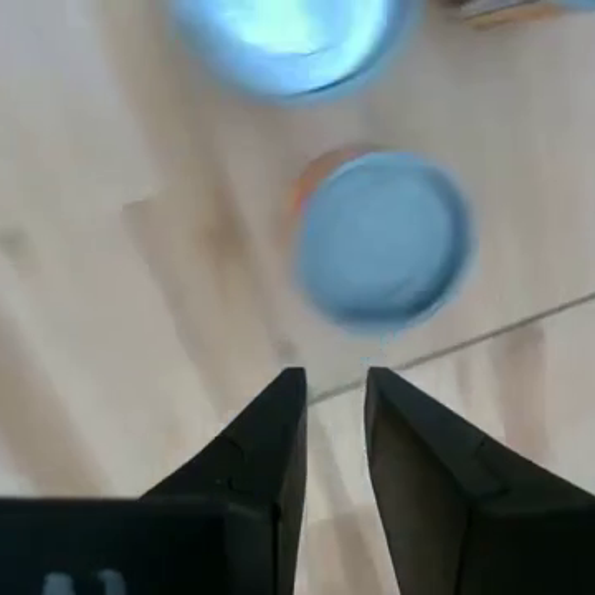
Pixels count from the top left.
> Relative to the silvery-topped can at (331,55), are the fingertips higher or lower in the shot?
Lower.
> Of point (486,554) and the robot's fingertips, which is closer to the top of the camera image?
The robot's fingertips.
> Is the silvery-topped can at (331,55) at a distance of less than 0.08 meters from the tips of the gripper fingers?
No.
